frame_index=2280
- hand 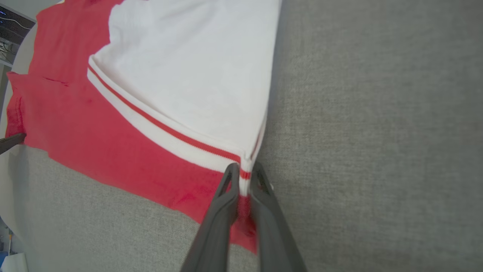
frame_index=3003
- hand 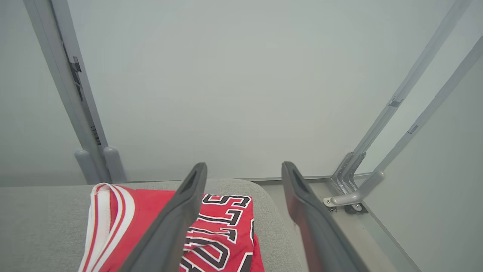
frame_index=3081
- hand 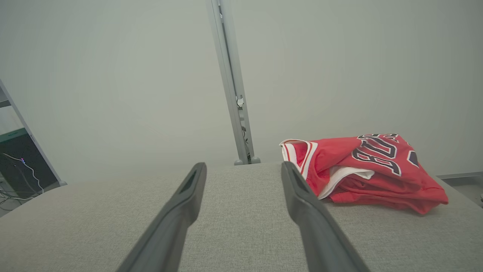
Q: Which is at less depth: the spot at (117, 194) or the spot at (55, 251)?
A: The spot at (55, 251).
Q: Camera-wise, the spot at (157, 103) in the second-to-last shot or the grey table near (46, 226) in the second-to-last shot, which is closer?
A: The grey table near (46, 226) in the second-to-last shot.
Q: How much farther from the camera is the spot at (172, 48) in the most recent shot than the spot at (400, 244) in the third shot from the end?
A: 56.6 cm.
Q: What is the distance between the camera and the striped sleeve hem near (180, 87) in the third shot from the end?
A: 13.8 cm.
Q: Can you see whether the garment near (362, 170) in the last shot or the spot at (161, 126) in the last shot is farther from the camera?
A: The spot at (161, 126) in the last shot.
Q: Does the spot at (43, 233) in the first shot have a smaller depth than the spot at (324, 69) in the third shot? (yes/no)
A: Yes.
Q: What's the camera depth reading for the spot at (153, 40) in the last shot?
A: 63.9 cm.
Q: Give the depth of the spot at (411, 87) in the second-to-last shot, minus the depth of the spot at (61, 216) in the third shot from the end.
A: 40.8 cm.
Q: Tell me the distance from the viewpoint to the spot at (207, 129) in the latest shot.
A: 75.3 cm.
